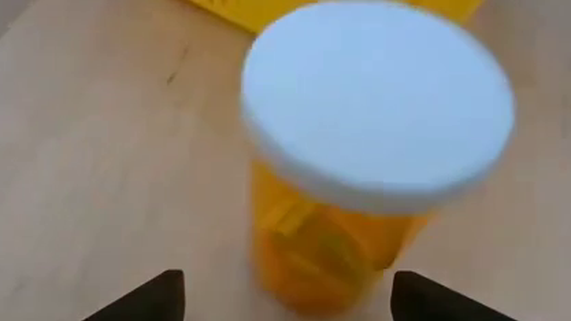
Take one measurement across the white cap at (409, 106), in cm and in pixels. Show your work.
Actual size ≈ 4.6 cm
Edge pixels: (243, 106), (512, 106)
Apparent size = 512 − 243 = 269 px
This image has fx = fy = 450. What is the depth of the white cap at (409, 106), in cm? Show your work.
Depth = focal length × actual size / apparent size = 450 × 4.6 / 269 = 7.7 cm
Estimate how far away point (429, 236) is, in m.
0.138
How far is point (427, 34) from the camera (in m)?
0.085
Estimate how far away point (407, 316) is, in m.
0.088
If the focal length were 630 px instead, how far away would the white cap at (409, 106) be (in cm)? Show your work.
Depth = focal length × actual size / apparent size = 630 × 4.6 / 269 = 10.8 cm
